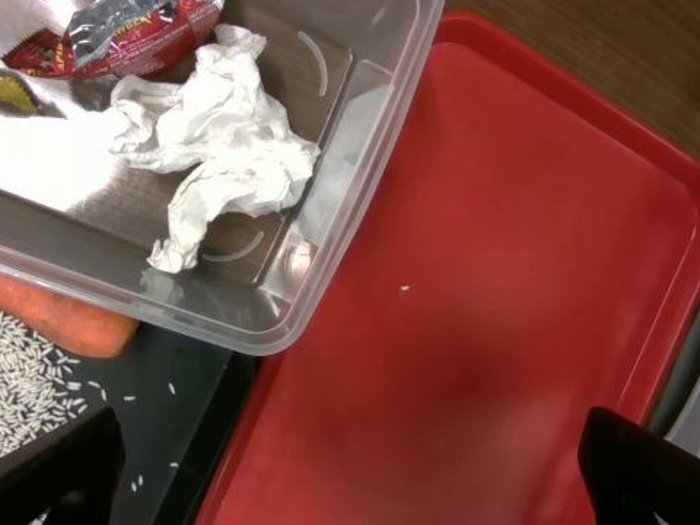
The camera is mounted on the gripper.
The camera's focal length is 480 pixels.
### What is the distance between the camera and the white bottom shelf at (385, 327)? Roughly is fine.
I can't find the white bottom shelf in this picture.

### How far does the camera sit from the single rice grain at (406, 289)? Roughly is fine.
0.32 m

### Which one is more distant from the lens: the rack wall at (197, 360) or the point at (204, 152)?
The camera can't see the rack wall from here.

